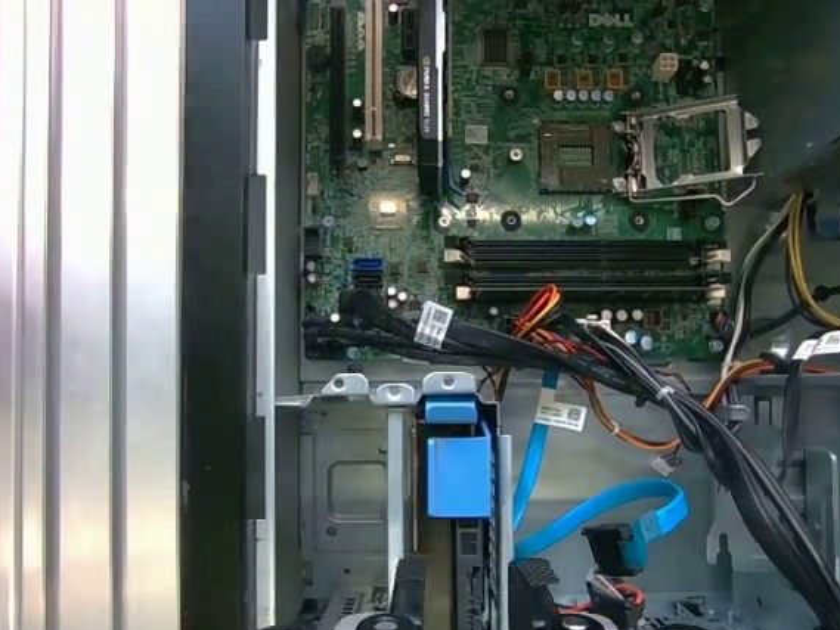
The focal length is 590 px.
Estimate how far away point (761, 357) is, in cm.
32.1
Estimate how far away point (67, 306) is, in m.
0.352
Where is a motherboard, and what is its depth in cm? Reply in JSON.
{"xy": [483, 170], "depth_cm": 34.1}
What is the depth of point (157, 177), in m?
0.357
